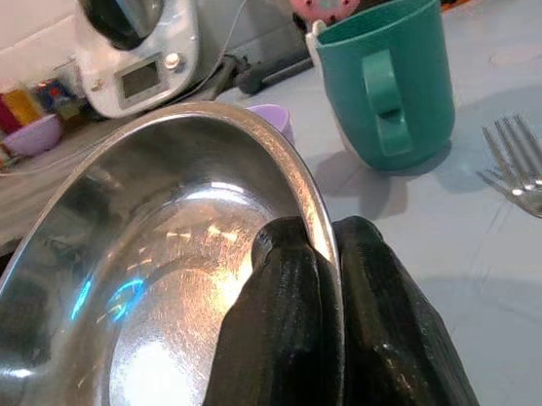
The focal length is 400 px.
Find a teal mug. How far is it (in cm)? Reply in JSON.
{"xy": [383, 56], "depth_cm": 20.4}
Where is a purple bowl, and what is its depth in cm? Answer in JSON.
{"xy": [40, 135], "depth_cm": 95.8}
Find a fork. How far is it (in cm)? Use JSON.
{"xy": [539, 191], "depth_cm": 19.0}
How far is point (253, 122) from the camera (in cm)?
11.0
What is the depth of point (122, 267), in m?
0.175
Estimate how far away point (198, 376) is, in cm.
13.1
